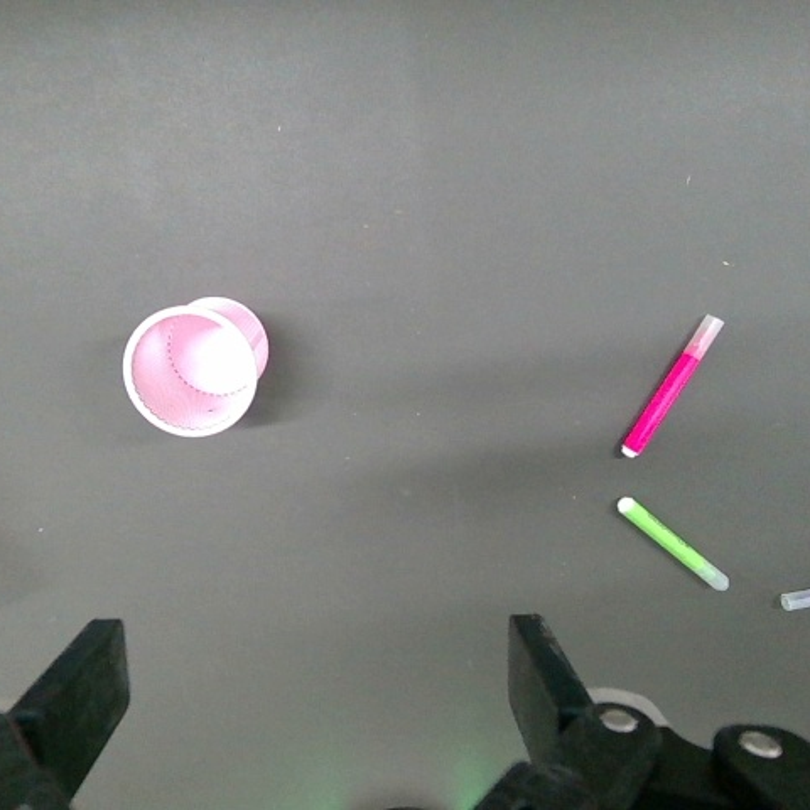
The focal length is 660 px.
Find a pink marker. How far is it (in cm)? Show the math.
Pixel: (650, 421)
Edge pixels: (626, 457), (717, 319)
Size in pixels = √((717 − 626)² + (457 − 319)²) = 165 px
Real size ≈ 13.4 cm
Depth = focal length × real size / size in pixels = 660 × 13.4 / 165 = 53.6 cm
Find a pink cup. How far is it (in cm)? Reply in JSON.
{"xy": [196, 355], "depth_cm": 52.9}
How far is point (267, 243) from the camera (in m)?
0.514
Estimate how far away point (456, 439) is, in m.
0.560
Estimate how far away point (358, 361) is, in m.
0.541
